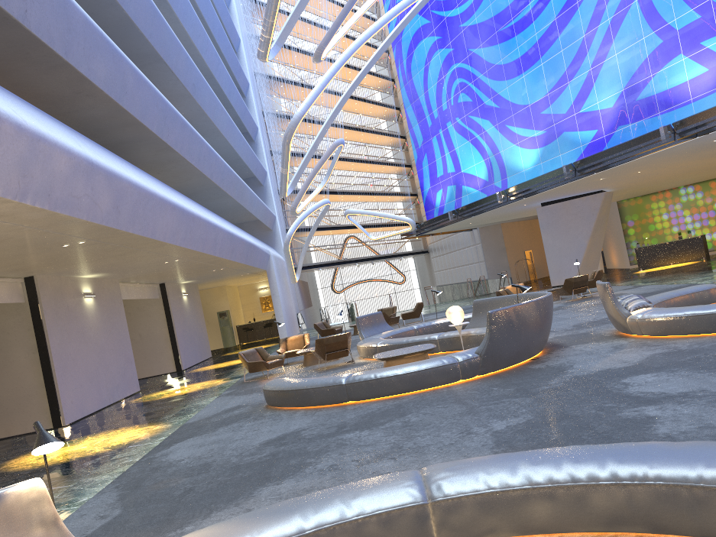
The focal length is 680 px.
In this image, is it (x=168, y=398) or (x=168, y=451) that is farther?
(x=168, y=398)

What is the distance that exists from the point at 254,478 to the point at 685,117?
65.6 feet

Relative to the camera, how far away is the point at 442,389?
32.9 feet

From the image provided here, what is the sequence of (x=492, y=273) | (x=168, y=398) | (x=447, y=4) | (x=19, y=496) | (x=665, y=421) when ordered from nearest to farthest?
(x=19, y=496) < (x=665, y=421) < (x=168, y=398) < (x=447, y=4) < (x=492, y=273)

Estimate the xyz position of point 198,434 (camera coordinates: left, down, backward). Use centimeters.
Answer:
(245, 255, -1033)

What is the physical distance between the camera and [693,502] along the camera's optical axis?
3539 millimetres

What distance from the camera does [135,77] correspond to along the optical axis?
43.4 feet

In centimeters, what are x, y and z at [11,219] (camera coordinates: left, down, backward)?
(444, -63, -869)

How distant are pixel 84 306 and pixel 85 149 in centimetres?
872

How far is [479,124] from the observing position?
3356cm

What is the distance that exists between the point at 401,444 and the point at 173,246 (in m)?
9.41

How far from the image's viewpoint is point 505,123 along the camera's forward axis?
3140cm

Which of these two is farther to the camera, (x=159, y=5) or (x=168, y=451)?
(x=159, y=5)

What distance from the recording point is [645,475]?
3.73 m

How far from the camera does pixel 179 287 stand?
27709mm

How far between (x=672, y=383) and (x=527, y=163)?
24.0m

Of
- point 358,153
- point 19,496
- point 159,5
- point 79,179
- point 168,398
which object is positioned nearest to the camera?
point 19,496

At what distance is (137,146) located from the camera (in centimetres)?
1854

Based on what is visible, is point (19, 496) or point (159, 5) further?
point (159, 5)

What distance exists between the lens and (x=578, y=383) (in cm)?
850

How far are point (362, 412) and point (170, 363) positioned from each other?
17.9 m

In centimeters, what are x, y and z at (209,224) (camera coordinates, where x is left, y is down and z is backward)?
(387, -113, -1770)

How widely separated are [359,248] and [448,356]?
4036 cm
